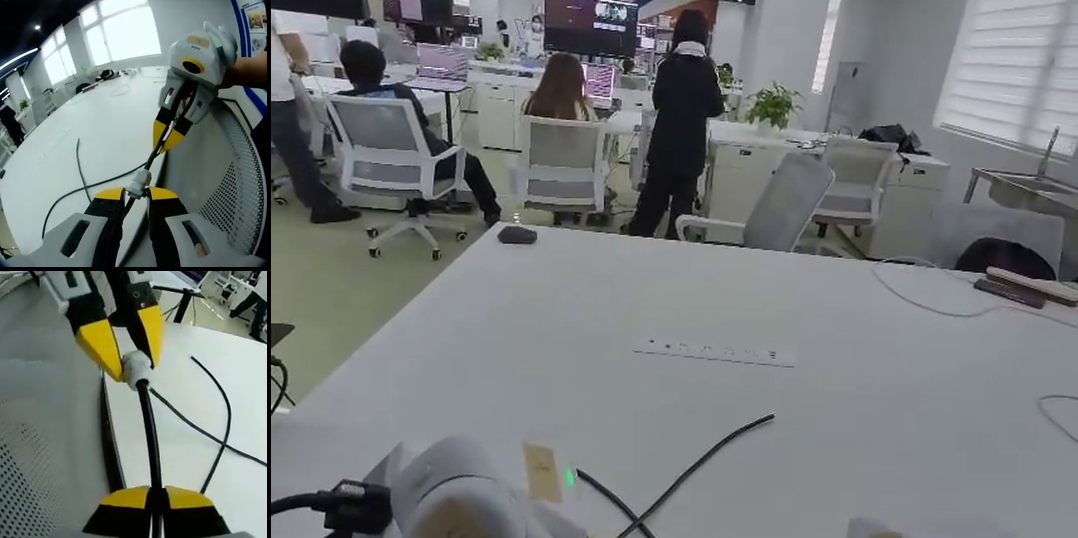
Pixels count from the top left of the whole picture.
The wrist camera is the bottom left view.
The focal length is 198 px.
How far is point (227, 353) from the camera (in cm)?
65.6
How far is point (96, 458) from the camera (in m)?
0.27
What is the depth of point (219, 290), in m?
4.19
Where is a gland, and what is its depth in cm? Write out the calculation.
Location: (135, 368)
Edges: (123, 371), (151, 368)
Size in pixels = sqrt((151 - 123)^2 + (371 - 368)^2) = 28 px
True size: about 1.9 cm
Distance = focal length * true size / size in pixels = 198 * 1.9 / 28 = 13.4 cm
